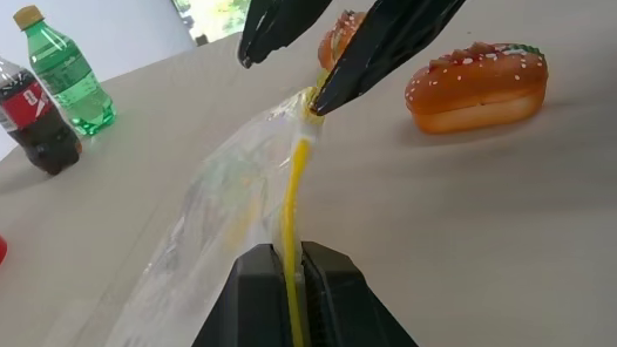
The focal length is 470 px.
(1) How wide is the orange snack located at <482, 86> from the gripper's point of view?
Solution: 47 millimeters
